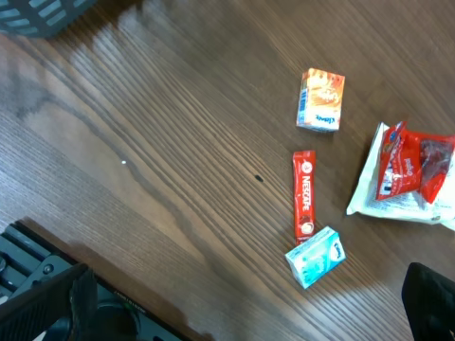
- How much jaw opening does the packet at x=319, y=105 require in millimetres?
- Looks like 54 millimeters.
- I want the one farther from the camera, the grey plastic basket or the packet at x=319, y=105.
- My answer is the packet.
- What's the biggest dimension of the packet at x=319, y=105 in millimetres?
- Best guess, 77 millimeters.
